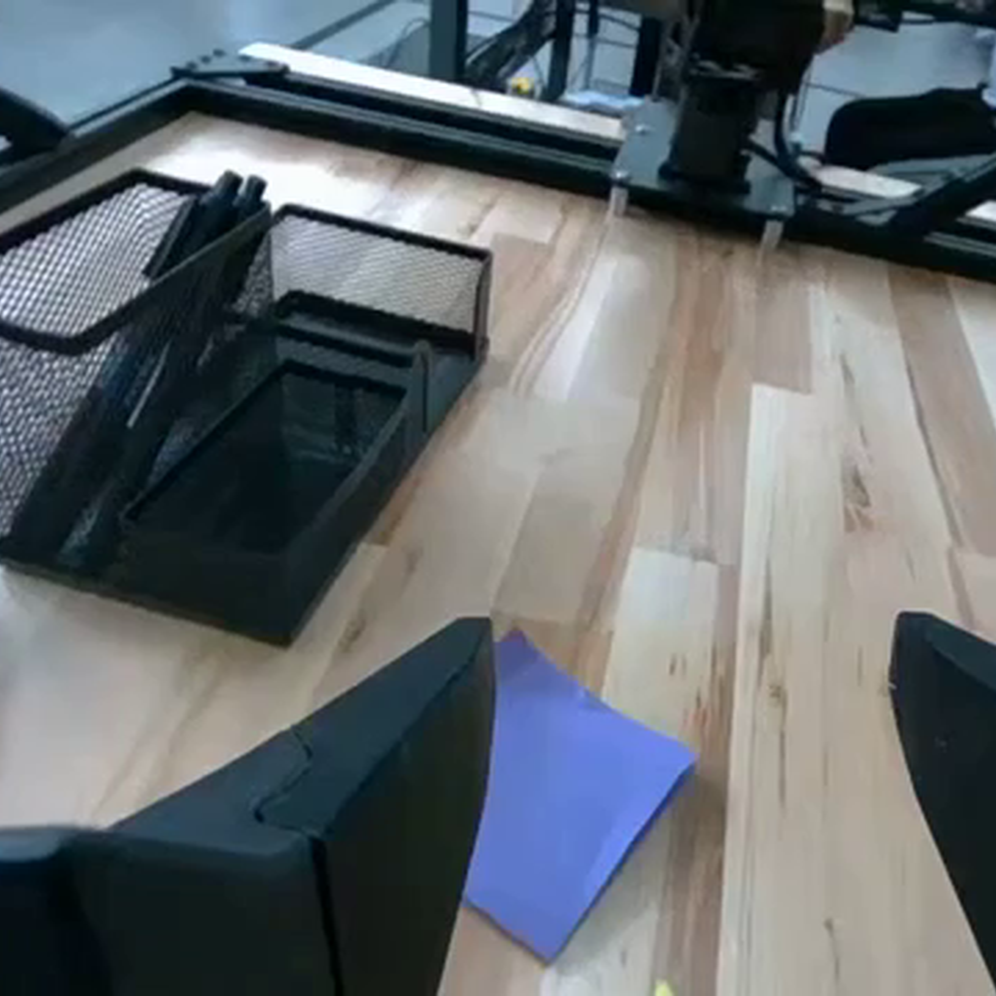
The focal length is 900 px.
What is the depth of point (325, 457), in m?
0.35
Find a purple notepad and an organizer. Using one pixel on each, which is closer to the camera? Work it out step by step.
Purple notepad: at (587, 773), depth: about 27.9 cm
Organizer: at (195, 413), depth: about 31.0 cm
Compare the depths: 27.9 < 31.0
Closer to the camera: purple notepad
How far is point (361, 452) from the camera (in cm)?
35.7
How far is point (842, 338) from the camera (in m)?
0.53
